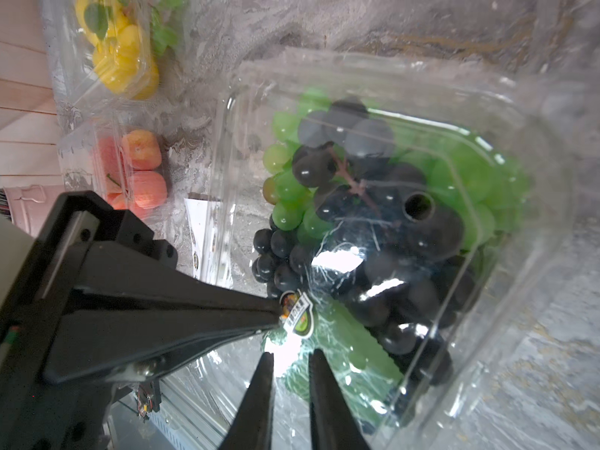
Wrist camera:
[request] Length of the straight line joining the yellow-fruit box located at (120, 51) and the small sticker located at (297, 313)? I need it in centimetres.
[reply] 29.5 centimetres
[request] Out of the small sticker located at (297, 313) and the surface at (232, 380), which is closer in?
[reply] the small sticker located at (297, 313)
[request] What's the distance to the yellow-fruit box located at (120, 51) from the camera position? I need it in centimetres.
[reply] 24.4 centimetres
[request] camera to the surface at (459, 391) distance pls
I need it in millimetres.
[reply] 161 millimetres
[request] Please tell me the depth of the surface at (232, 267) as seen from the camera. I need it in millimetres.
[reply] 272 millimetres
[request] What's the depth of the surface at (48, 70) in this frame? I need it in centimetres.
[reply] 57.8 centimetres
